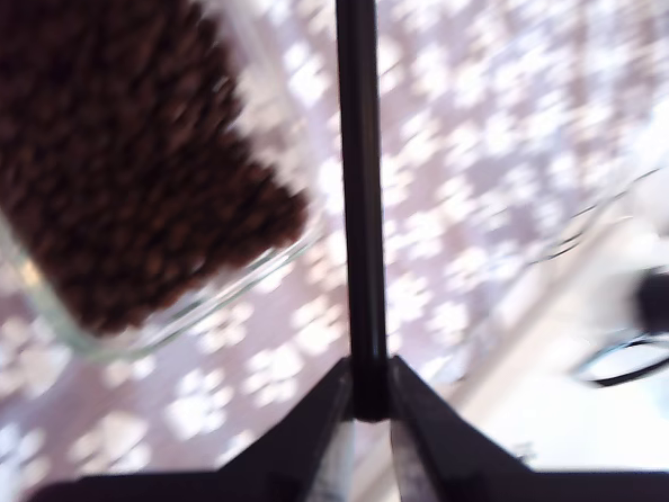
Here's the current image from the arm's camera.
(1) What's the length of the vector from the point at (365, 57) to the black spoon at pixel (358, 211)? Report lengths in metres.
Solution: 0.034 metres.
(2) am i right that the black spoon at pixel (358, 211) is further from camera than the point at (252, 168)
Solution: No.
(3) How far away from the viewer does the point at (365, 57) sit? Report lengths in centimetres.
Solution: 11.4 centimetres.
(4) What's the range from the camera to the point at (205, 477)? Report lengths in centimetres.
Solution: 5.8 centimetres.
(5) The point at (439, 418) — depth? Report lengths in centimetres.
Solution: 9.5 centimetres.
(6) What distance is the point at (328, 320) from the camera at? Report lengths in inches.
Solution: 11.9 inches.
